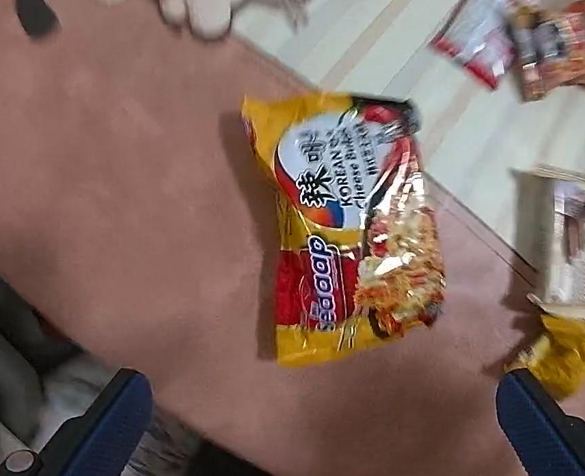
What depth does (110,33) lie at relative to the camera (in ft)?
0.910

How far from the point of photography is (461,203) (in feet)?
0.944

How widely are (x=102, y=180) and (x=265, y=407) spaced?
7.93 inches

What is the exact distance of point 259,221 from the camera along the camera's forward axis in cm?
28.6

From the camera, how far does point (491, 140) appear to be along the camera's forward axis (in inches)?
11.32

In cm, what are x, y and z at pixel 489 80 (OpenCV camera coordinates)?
(15.2, -12.4, 28.7)

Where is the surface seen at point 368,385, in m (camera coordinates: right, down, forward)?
(0.054, 0.107, 0.289)

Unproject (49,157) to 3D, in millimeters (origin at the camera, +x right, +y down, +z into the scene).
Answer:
(-185, -61, 278)

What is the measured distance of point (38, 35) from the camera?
274 mm

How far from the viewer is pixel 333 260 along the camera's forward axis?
258mm

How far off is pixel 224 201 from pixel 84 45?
173mm

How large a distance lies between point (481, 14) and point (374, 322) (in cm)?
26.2

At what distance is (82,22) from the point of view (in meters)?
0.276

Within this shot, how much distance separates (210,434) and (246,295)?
0.367 ft

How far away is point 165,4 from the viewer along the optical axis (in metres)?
0.276

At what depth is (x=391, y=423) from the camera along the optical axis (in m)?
0.291

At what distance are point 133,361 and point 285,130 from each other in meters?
0.195

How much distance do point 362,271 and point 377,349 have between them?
67mm
